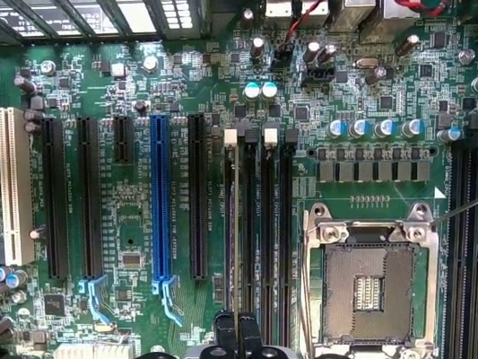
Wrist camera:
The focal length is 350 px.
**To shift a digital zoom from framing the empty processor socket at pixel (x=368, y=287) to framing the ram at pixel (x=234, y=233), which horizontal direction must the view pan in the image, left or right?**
left

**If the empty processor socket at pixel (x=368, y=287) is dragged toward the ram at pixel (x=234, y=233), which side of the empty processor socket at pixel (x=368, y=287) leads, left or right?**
left

